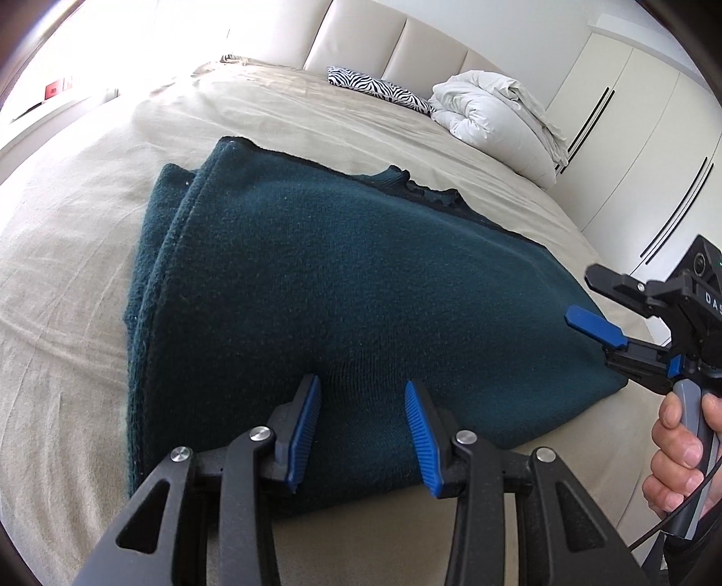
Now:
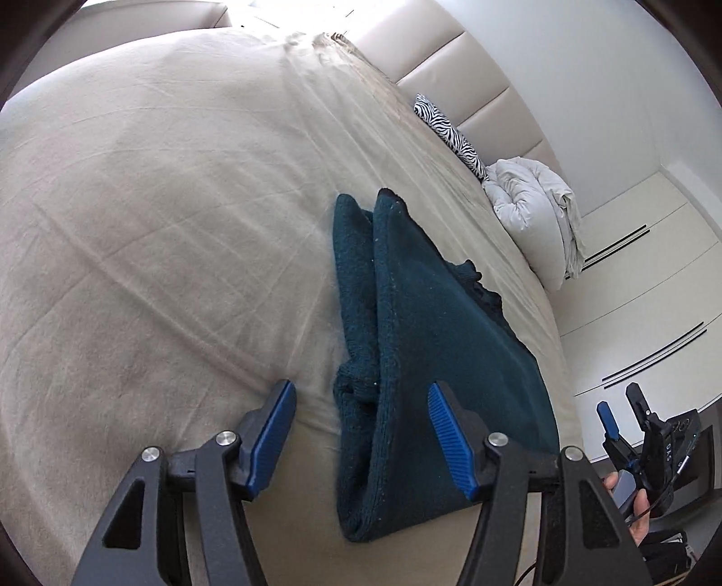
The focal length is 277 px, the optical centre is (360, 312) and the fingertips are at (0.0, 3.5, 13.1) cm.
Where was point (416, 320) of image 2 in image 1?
[238, 236]
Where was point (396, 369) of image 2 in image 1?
[157, 293]
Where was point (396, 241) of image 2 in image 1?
[227, 174]
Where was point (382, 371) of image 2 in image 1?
[142, 302]
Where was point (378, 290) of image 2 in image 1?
[172, 224]
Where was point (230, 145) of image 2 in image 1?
[73, 190]
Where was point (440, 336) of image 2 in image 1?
[296, 244]
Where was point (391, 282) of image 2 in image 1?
[190, 210]
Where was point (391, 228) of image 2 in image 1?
[220, 166]
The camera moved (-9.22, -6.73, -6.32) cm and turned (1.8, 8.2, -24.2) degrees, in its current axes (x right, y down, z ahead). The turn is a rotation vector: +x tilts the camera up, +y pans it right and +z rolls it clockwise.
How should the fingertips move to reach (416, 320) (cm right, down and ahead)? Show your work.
Match in image 1: (238, 236)
Lens distortion: noticeable, but triangulation still works here
With the camera's turn undone = (238, 236) rotated by (-1.8, -8.2, 24.2) degrees = (234, 186)
Shift in x = 234 - 416 = -182 px
Pixels from centre = 234 - 360 = -126 px
Depth = (focal length * move right - pixels from centre * move ahead) / shift = (277 * (-9.22) - (-126) * (-6.32)) / (-182) = (-2553.94 - 796.32) / (-182) = -3350.26 / (-182) = 18.4 cm
Right of the camera = (x - centre x) * depth / focal length = (416 - 360) * 18.4 / 277 = 3.7 cm
Down from the camera = (y - centre y) * depth / focal length = (320 - 312) * 18.4 / 277 = 0.5 cm
From the fingertips = (right, down, depth) - fingertips = (3.7, 0.5, 18.4) - (0.0, 3.5, 13.1) = (3.7, -3.0, 5.3) cm
Between the fingers? no
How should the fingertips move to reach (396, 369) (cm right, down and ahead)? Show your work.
Match in image 1: (157, 293)
Lens distortion: too large to triangulate
Depth ≈ 13.8 cm
Right of the camera = (x - centre x) * depth / focal length = (396 - 360) * 13.8 / 277 = 1.8 cm
Down from the camera = (y - centre y) * depth / focal length = (369 - 312) * 13.8 / 277 = 2.8 cm
From the fingertips = (right, down, depth) - fingertips = (1.8, 2.8, 13.8) - (0.0, 3.5, 13.1) = (1.8, -0.7, 0.7) cm
Between the fingers? maybe
